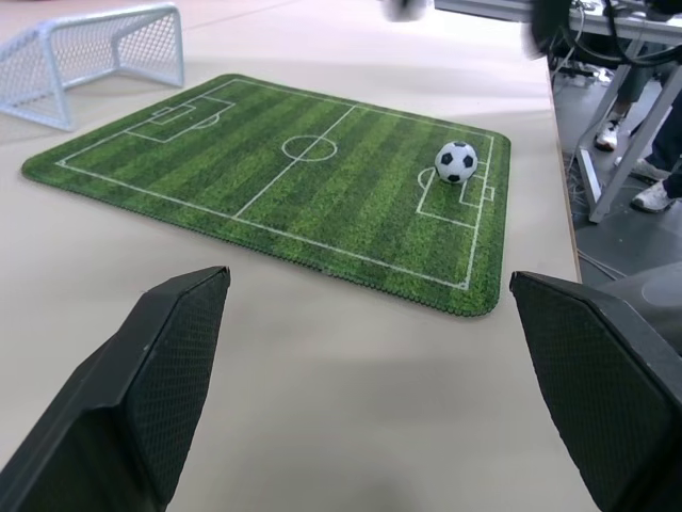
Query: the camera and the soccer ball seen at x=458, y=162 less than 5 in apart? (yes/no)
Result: no
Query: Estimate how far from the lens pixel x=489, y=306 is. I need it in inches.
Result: 6.2
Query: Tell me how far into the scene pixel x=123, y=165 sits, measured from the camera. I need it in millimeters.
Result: 217
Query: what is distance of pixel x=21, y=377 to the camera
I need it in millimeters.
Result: 125
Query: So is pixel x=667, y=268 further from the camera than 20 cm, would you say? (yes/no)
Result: yes
